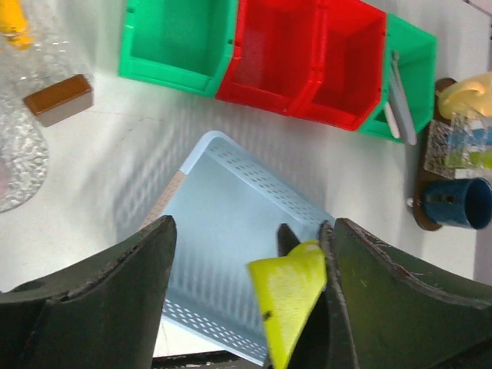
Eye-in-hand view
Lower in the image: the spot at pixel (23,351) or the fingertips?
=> The spot at pixel (23,351)
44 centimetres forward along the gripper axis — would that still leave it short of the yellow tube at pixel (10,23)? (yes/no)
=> No
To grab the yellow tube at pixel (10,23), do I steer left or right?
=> Left
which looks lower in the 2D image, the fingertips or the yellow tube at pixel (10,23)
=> The fingertips
